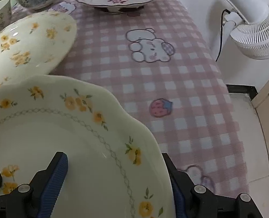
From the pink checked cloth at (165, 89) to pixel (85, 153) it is 11 cm.
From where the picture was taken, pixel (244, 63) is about 83 cm away.
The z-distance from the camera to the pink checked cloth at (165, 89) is 19 cm.
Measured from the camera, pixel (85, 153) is 12 cm away.
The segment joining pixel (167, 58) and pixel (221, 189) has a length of 17 cm.
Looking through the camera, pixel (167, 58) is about 21 cm away.
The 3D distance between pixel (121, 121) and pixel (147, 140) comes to 2 cm.
